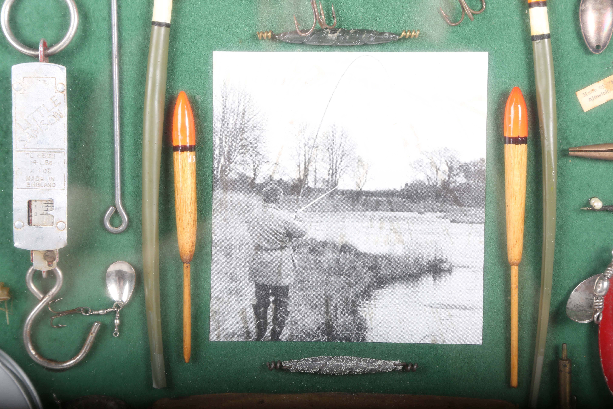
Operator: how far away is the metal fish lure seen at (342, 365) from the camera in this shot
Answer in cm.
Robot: 18.1cm.
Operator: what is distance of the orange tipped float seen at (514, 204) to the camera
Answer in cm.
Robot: 17.1cm or so.
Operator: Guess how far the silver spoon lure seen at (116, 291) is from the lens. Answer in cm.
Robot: It's roughly 17.9cm from the lens.
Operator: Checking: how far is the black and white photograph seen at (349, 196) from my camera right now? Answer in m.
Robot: 0.181m from the camera.
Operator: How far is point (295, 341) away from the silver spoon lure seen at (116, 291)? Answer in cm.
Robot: It's about 7.6cm.
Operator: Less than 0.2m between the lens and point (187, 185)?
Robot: yes
